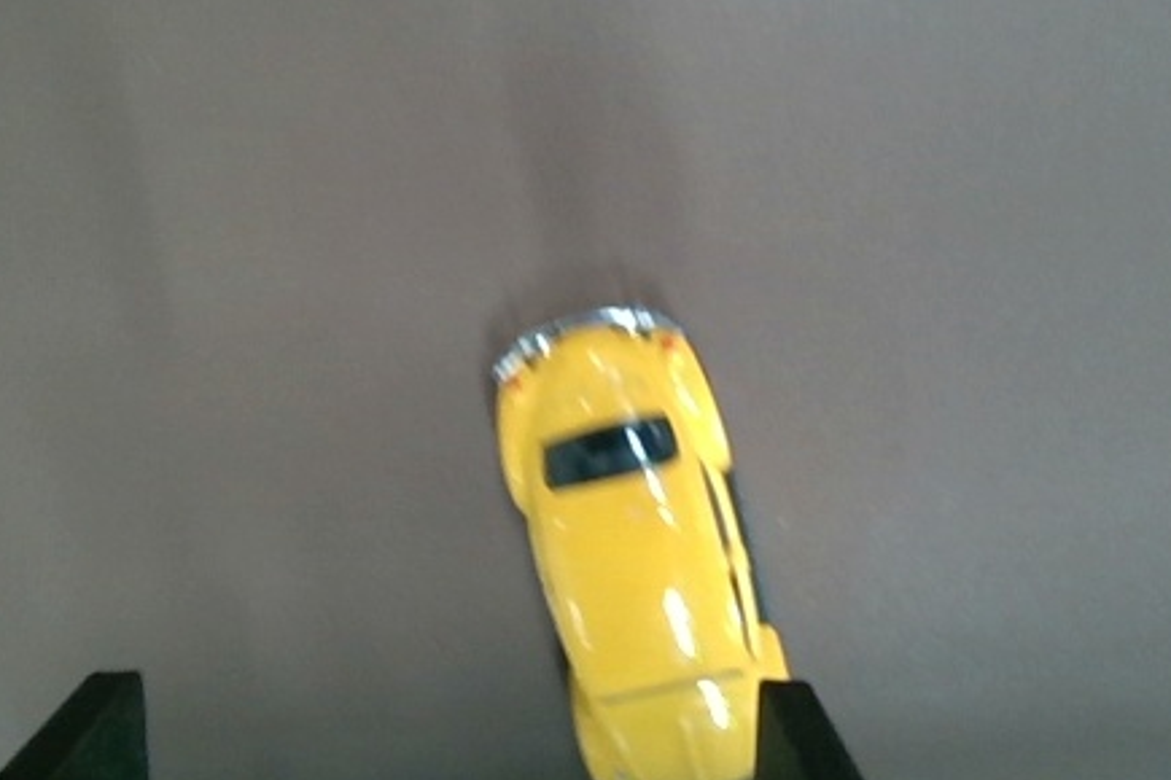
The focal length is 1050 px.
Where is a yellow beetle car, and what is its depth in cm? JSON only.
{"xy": [615, 455], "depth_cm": 20.3}
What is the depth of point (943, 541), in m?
0.229
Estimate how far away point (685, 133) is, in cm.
21.7
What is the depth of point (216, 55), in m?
0.221
